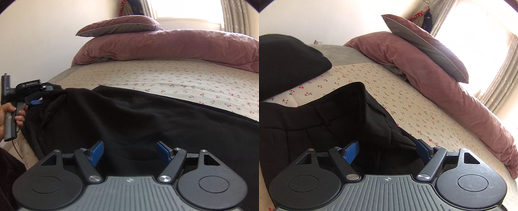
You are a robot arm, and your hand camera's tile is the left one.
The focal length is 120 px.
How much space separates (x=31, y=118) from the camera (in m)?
0.318

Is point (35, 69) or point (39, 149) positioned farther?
point (35, 69)

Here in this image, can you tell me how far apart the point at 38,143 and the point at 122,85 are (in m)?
0.318

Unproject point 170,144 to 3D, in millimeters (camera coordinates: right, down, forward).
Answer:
(61, 48, 178)

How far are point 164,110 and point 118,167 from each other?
0.149 metres

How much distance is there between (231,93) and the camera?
26.2cm

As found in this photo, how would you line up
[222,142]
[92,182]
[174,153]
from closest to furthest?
[92,182] → [174,153] → [222,142]

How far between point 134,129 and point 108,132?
0.163 ft

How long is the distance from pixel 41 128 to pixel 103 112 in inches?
7.95

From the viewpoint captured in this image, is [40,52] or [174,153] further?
[40,52]

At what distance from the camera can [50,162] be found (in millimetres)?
68

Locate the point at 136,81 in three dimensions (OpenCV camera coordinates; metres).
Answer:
(0.019, -0.112, 0.407)

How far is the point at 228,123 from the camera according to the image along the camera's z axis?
17.6cm

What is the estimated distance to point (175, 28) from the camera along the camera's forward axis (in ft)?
5.932

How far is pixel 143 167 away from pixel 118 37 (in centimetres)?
75.2

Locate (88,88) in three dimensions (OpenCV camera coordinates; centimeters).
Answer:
(-16.9, -10.1, 44.5)

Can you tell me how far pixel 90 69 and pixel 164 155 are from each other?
73.5 cm

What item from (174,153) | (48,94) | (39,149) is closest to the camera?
(174,153)

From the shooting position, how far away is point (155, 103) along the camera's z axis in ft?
0.880

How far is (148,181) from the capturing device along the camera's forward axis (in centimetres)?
5.6

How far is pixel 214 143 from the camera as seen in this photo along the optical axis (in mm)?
156

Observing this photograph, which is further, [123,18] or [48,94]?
[123,18]

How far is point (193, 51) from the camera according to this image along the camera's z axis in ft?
1.671
